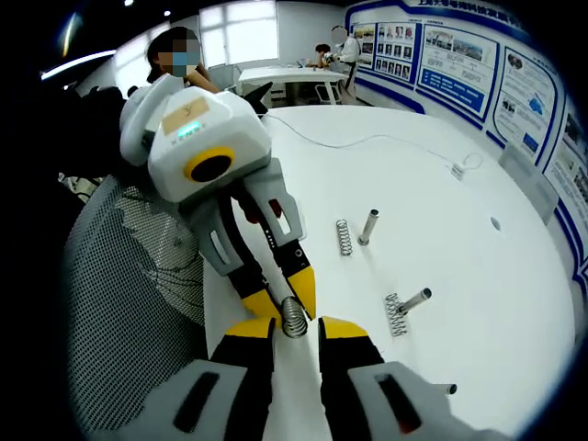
distant one of the white table at (413,165), the spring at (292,318) = white table
which nearer pixel (267,279) vs pixel (456,223) = pixel (267,279)
camera range to pixel (256,71) (cm) = 210.8
